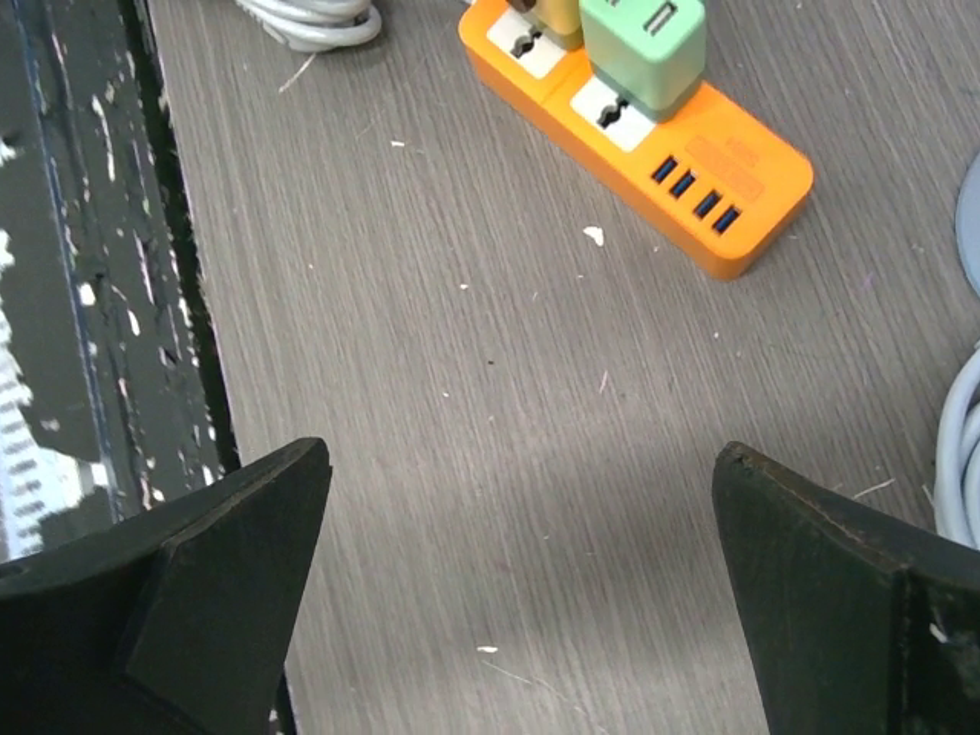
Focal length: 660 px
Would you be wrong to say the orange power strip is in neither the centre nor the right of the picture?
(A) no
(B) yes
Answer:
(B) yes
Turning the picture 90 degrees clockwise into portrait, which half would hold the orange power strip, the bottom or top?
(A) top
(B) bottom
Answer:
(B) bottom
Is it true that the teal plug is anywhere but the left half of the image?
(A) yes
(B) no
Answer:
(A) yes
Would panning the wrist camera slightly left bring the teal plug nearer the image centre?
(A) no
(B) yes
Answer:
(A) no
